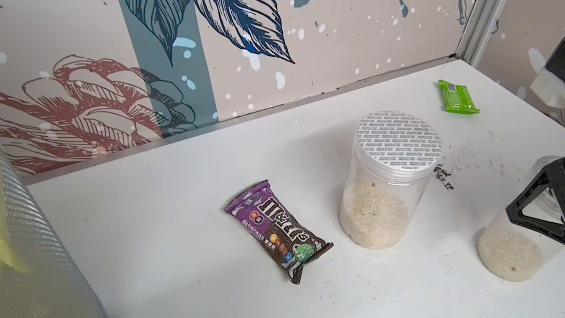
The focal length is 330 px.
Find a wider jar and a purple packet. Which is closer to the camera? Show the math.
Wider jar: pixel (397, 145), depth: about 30.4 cm
Purple packet: pixel (291, 244), depth: about 34.3 cm
Depths: 30.4 < 34.3
Closer: wider jar
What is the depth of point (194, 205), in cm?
39.3
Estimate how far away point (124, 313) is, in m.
0.308
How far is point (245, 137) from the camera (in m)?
0.479
